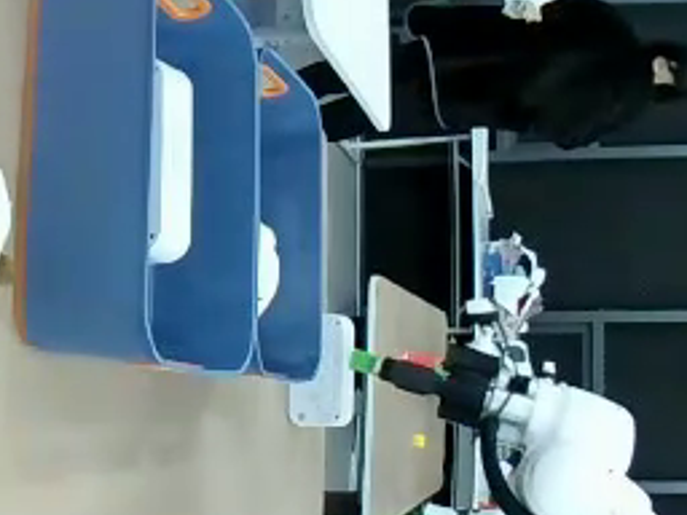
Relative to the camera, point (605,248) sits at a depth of 4644 millimeters.
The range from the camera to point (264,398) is 1043 millimeters.
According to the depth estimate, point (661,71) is 3819 millimeters from the camera.
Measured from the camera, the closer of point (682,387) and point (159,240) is point (159,240).
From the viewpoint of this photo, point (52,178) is 584 millimeters away.
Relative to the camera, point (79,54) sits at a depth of 592 millimeters.
